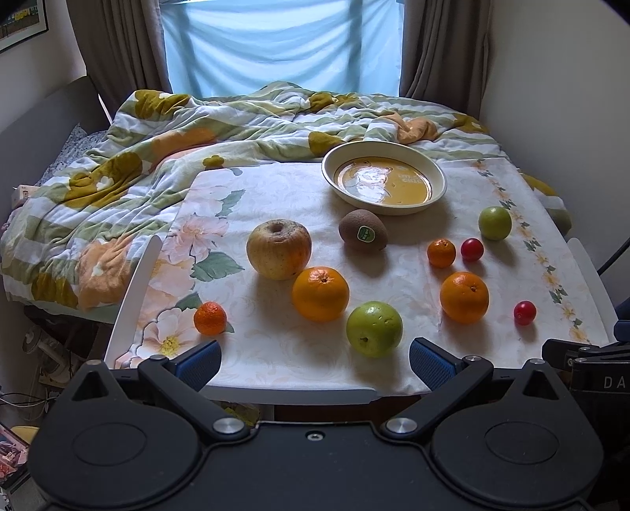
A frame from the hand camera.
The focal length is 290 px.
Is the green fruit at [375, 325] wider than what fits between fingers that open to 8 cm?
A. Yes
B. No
B. No
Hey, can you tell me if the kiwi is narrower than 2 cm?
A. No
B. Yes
A. No
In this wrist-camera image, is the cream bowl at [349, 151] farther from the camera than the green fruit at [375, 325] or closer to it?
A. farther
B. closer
A. farther
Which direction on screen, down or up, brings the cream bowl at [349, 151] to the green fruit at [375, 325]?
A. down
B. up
A. down
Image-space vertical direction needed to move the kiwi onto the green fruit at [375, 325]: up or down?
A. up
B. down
B. down
